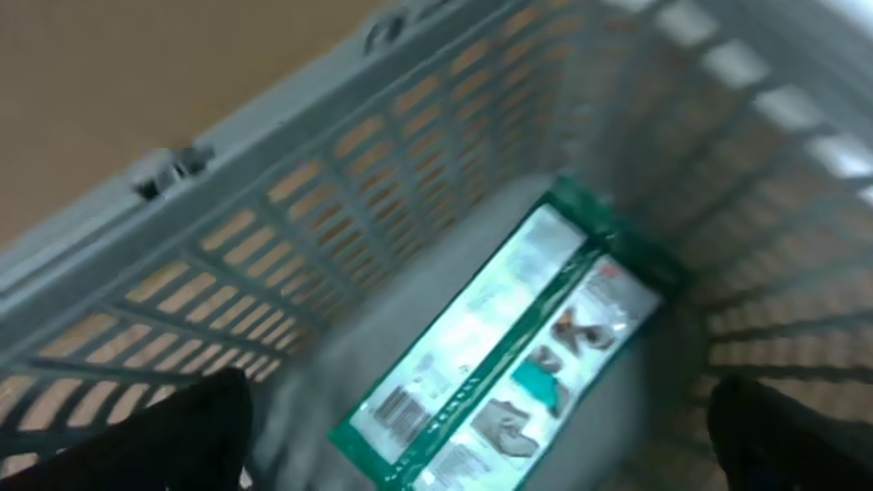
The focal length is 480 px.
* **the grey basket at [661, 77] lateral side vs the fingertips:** Right.
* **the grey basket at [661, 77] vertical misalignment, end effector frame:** Up by 2.5 cm.
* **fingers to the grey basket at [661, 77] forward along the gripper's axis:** 22.8 cm.
